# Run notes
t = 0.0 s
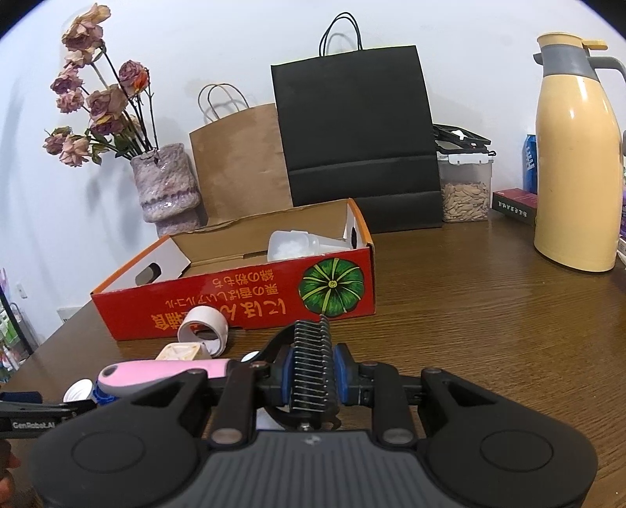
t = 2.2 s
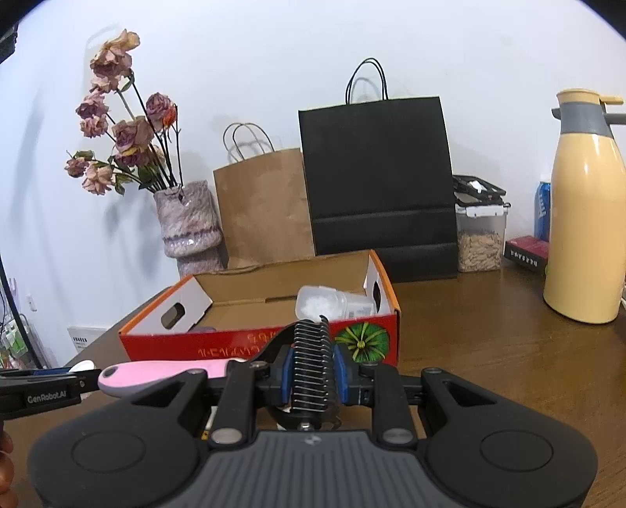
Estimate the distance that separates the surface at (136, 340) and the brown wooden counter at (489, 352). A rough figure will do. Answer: approx. 41 cm
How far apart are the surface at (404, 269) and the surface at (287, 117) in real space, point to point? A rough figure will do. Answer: approx. 40 cm
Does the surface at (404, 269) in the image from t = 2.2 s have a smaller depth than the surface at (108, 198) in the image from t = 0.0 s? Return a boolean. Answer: true
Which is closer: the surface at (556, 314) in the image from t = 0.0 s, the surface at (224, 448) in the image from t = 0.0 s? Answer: the surface at (224, 448) in the image from t = 0.0 s
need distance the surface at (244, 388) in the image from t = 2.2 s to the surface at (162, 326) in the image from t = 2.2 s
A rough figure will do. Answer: approx. 37 cm
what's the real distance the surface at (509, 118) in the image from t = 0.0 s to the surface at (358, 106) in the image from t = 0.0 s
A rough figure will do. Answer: approx. 36 cm
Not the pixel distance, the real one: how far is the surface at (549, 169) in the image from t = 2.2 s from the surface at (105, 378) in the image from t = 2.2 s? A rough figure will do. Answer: approx. 82 cm
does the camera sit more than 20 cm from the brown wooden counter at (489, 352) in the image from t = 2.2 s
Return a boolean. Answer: true
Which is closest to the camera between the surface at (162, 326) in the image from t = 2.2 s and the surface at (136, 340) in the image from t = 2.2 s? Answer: the surface at (136, 340) in the image from t = 2.2 s
